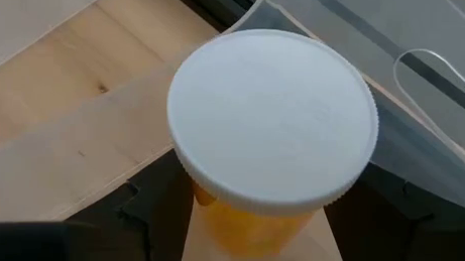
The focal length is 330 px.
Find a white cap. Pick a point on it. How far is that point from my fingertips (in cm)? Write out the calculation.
Where the fingertips would meet: at (260, 153), depth ≈ 10.9 cm
White cap: at (272, 120), depth ≈ 6.7 cm
Ahead = object depth - fingertip depth = 6.7 - 10.9 = -4.2 cm
Right of the fingertips ≈ -0.2 cm
Down from the fingertips ≈ -1.4 cm
Distance = √(ahead² + right² + down²) = √((-4.2)² + (-0.2)² + (-1.4)²) = 4.4 cm
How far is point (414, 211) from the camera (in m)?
0.062
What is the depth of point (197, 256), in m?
0.125
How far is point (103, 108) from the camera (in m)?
0.145
